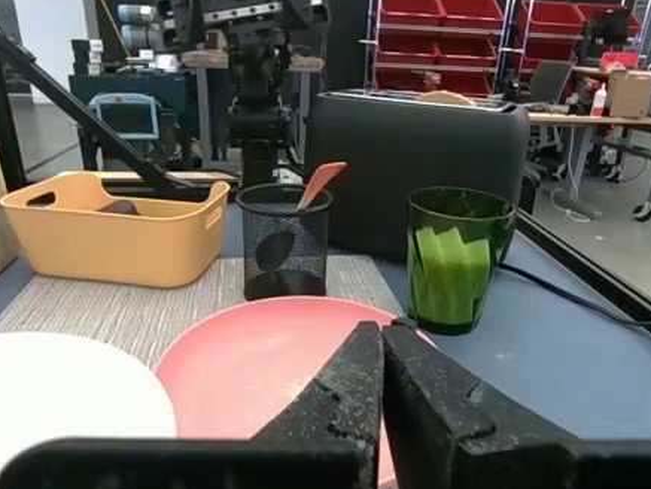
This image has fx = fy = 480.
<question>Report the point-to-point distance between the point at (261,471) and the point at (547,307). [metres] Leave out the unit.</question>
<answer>0.556</answer>
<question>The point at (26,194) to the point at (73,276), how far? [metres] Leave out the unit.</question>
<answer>0.104</answer>
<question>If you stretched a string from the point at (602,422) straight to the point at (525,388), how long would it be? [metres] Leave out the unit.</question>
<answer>0.061</answer>
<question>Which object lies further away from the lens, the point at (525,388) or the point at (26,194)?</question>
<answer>point at (26,194)</answer>
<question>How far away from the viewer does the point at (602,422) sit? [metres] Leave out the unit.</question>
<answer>0.365</answer>
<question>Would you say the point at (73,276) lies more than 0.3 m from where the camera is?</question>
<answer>yes</answer>
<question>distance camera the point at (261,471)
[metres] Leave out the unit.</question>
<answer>0.034</answer>
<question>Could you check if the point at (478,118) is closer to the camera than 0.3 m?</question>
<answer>no</answer>
